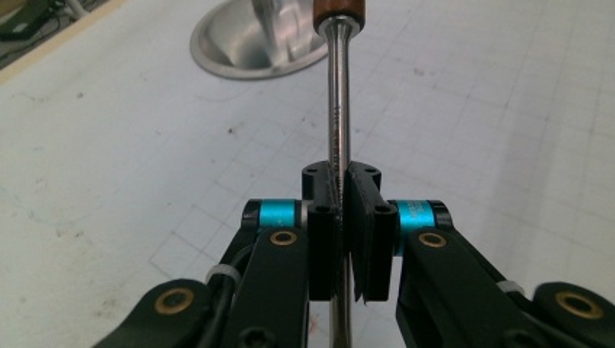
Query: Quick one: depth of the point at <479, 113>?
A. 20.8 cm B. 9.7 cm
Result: A. 20.8 cm
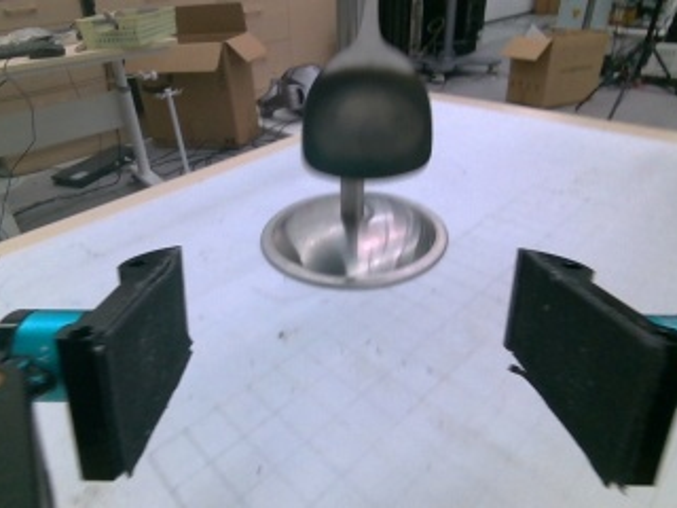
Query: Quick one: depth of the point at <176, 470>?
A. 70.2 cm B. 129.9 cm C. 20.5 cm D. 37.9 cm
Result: C. 20.5 cm
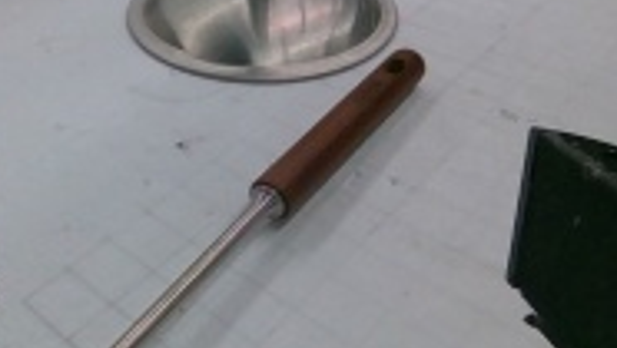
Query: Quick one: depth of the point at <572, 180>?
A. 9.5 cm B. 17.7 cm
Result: A. 9.5 cm
